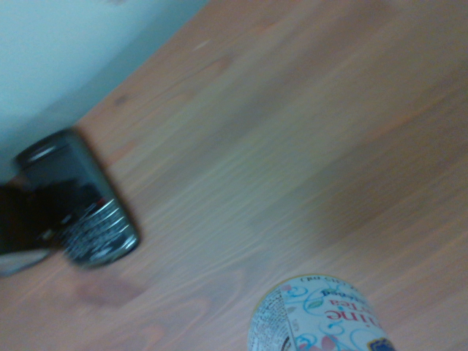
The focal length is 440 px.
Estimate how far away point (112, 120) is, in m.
0.360
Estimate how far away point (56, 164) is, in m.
0.372
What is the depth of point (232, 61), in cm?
33.1
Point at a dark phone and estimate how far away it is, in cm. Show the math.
Location: (96, 232)
Opposite edges: (41, 140), (110, 261)
Size in pixels = √((110 - 41)² + (261 - 140)²) = 139 px
True size ≈ 11.8 cm
Depth = focal length · true size / size in pixels = 440 · 11.8 / 139 = 37.4 cm
